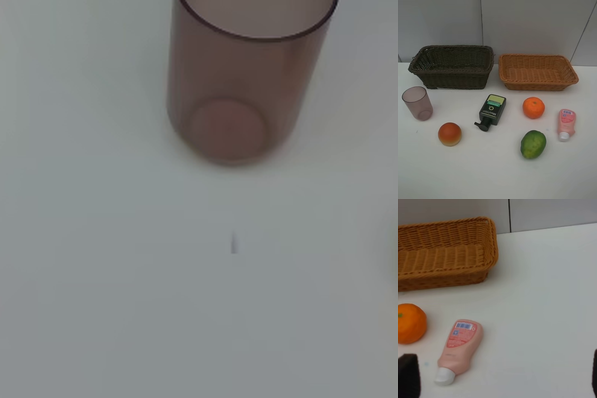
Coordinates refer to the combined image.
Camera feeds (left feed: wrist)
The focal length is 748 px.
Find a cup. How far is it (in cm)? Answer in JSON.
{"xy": [251, 46], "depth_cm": 32.1}
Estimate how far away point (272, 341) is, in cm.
34.5
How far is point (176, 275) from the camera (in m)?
0.363
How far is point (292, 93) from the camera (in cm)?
35.7
